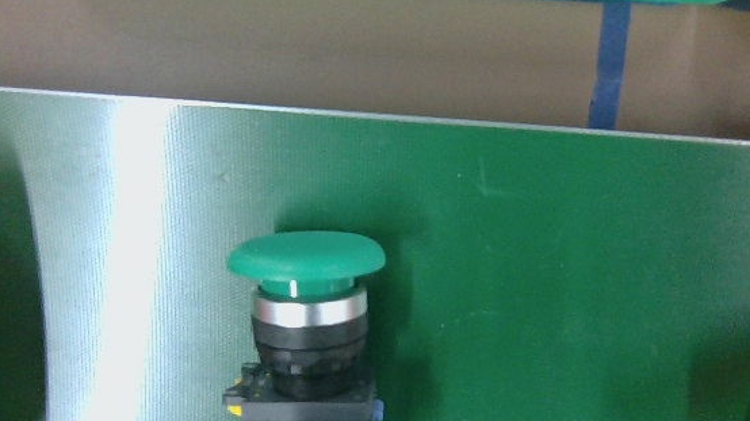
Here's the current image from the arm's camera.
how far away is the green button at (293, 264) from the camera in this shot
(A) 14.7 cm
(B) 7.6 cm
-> A
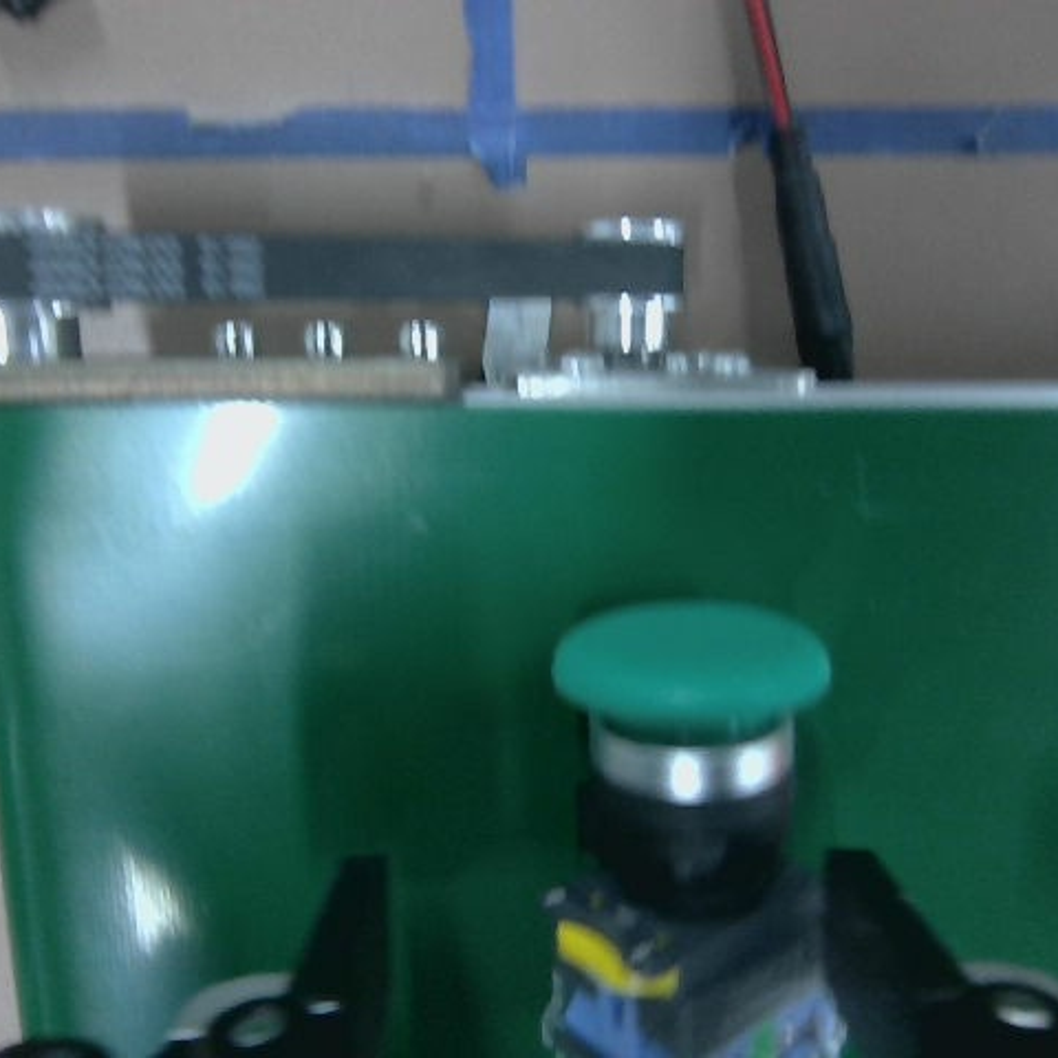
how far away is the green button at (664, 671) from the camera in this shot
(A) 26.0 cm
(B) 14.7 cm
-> B
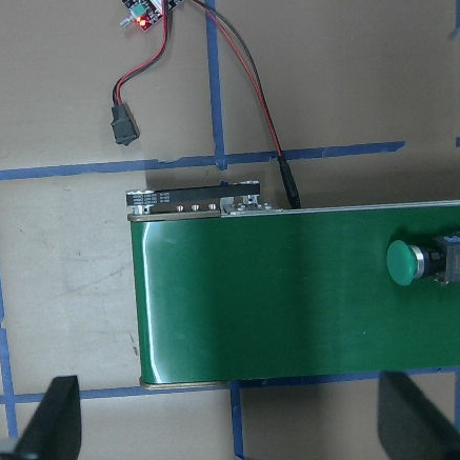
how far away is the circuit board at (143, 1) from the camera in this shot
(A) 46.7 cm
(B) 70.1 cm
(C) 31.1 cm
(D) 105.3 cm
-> A
